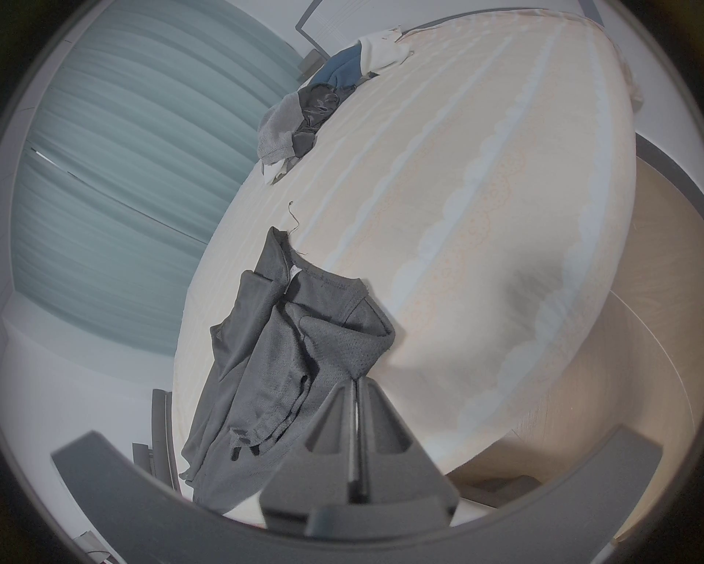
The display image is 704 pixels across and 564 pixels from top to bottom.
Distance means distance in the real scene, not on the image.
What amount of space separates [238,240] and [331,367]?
0.45m

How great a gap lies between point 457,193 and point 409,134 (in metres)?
0.11

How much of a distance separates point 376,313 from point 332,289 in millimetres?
50

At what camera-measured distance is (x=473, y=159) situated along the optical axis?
0.11m

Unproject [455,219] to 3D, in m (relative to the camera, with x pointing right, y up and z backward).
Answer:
(0.064, 0.038, -0.105)

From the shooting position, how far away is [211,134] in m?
0.95

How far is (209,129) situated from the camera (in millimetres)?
921

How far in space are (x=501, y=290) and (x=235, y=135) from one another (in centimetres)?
172.8

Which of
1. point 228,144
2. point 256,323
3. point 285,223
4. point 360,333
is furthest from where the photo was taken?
point 228,144

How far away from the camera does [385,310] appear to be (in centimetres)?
11.6

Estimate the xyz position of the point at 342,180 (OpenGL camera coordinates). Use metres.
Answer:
(-0.011, 0.120, -0.209)

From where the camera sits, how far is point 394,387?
96mm

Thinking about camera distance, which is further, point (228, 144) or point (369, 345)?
point (228, 144)

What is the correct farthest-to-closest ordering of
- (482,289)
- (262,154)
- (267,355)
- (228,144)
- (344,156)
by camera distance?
1. (228,144)
2. (262,154)
3. (344,156)
4. (267,355)
5. (482,289)

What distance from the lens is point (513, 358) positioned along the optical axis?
0.220 ft

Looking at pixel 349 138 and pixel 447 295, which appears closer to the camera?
pixel 447 295

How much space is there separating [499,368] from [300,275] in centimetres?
17.4

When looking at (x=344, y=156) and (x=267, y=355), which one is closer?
(x=267, y=355)

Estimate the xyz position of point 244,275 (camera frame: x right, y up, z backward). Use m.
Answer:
(-0.154, 0.010, -0.249)

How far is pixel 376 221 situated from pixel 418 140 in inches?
3.81

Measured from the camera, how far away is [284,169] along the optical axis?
1.227 feet

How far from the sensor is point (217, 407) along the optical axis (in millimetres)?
206

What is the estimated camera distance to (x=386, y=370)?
10.2 centimetres
